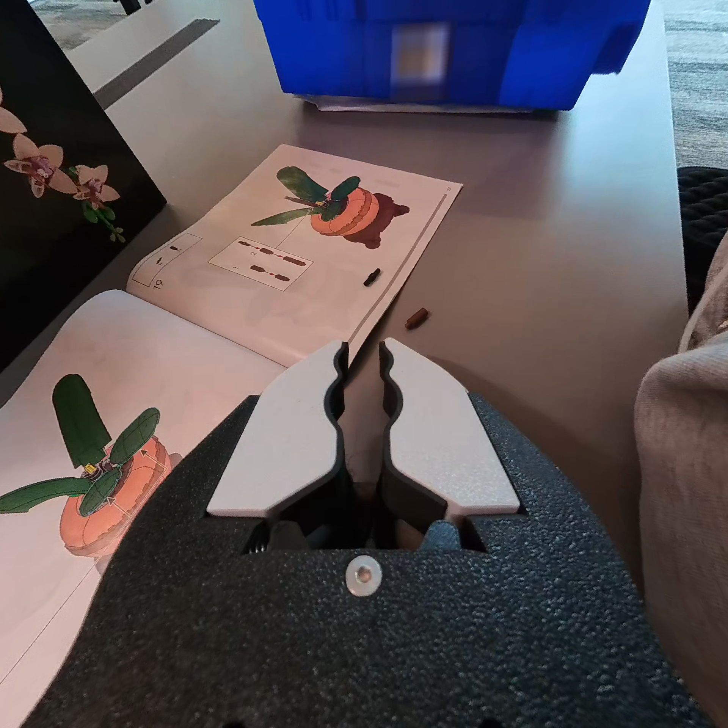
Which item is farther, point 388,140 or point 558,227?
point 388,140

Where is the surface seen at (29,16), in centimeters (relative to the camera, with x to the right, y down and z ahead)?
(-17.5, -18.1, 16.0)

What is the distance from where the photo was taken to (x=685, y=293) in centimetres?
17.9

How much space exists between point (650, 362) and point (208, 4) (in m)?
0.778

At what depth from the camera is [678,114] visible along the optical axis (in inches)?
54.73

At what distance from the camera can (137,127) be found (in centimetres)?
32.6

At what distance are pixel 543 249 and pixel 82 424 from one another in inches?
11.82

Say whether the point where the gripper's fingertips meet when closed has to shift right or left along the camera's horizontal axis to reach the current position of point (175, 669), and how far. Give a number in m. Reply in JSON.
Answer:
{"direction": "left", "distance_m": 0.025}

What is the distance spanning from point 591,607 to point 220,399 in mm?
170

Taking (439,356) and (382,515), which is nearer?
(382,515)

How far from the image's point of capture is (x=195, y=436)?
16.2 centimetres

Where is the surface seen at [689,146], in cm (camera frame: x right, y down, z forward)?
(137.0, -91.7, 128.5)

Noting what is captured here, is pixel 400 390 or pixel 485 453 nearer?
pixel 485 453

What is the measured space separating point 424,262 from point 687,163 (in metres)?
1.799

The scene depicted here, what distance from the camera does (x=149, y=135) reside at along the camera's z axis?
0.317 m

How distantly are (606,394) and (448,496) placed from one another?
0.460ft

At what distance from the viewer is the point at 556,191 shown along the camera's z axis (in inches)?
8.95

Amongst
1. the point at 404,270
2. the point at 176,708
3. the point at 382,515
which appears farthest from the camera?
the point at 404,270

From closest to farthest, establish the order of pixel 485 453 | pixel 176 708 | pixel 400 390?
pixel 176 708
pixel 485 453
pixel 400 390

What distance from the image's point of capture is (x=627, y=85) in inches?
11.13

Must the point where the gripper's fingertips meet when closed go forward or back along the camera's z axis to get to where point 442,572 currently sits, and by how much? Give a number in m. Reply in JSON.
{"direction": "back", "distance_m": 0.094}

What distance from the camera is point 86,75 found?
0.400m

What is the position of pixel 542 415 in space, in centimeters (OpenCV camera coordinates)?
(9.0, 2.6, 15.4)

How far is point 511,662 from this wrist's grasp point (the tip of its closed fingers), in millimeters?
116

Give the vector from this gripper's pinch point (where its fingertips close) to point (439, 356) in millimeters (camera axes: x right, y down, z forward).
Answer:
(43, 5, 30)

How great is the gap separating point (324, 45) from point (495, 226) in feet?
0.713

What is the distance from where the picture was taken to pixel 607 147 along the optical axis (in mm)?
245
